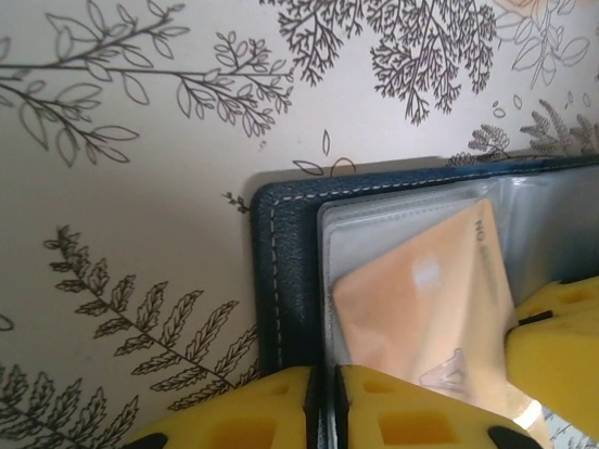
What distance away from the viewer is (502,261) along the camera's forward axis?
12.6cm

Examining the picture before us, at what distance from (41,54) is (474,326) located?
0.11 meters

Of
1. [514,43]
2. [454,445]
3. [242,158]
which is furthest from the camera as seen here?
[514,43]

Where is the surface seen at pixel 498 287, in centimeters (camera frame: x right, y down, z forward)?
(5.5, 1.8, 11.4)

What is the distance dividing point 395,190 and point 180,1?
5.8cm

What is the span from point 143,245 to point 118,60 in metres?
0.03

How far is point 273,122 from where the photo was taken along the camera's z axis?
0.08 m

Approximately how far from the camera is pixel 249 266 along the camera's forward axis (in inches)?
3.35

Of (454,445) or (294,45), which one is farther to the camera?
(294,45)

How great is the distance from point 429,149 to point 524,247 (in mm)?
52

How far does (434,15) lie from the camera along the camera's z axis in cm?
10.3

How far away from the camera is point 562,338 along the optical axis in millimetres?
106

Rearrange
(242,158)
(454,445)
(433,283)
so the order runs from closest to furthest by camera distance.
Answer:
(454,445), (242,158), (433,283)

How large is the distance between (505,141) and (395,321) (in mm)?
70

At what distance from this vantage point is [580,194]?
147 millimetres

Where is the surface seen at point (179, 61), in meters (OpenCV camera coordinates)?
(-0.020, -0.027, 0.072)

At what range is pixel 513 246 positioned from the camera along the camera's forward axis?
129 mm

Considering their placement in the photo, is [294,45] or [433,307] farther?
[433,307]

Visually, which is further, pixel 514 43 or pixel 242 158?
pixel 514 43

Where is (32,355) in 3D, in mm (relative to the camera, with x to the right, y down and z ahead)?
(-41, 20, 66)

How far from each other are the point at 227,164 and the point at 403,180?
42 millimetres

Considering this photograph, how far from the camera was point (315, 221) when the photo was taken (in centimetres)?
8.8

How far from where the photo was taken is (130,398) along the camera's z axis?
2.99 inches
